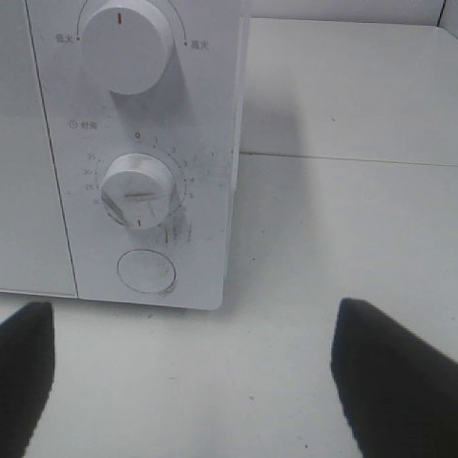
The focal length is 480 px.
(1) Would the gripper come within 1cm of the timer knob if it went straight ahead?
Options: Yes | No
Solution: No
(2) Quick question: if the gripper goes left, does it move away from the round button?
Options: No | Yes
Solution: No
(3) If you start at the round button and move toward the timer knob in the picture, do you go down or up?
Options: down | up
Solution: up
